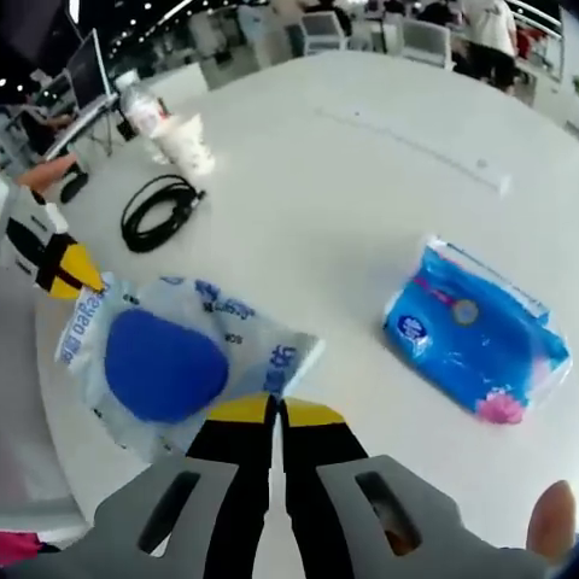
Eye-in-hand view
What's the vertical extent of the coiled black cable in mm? 16 mm
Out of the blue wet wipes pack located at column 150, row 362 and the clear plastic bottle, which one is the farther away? the clear plastic bottle
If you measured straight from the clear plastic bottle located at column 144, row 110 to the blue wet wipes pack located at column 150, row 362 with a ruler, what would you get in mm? 354 mm
